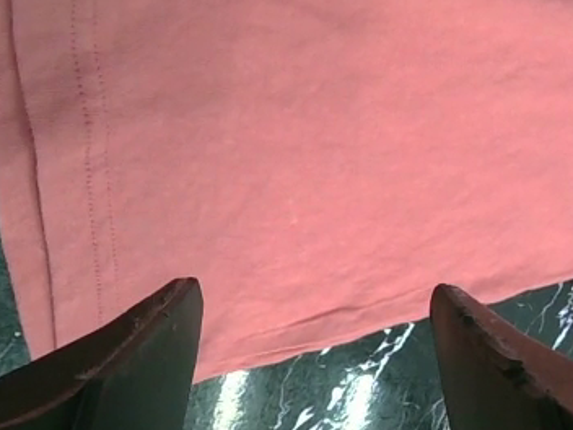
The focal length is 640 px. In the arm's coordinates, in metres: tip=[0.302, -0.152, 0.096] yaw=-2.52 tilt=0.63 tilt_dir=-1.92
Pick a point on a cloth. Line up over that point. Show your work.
Cloth: pixel (332, 65)
Where the gripper would land: (186, 157)
Gap right in the image ≈ 0.055 m
Gap up in the image ≈ 0.023 m
Image right, in the arm's axes = (cos(yaw), sin(yaw)) = (cos(-2.52), sin(-2.52)) = (-0.813, -0.582)
Image up, in the arm's axes = (-sin(yaw), cos(yaw)) = (0.582, -0.813)
Move = gap right × image right + gap up × image up = 0.055 × (-0.813, -0.582) + 0.023 × (0.582, -0.813) = (-0.031, -0.051) m
Target = tip + move = (0.302, -0.152) + (-0.031, -0.051) = (0.271, -0.203) m
Distance to move = √((-0.031)² + (-0.051)²) = 0.060 m
Lined up already (within 0.02 m)? 0.060 ≥ 0.02, so no
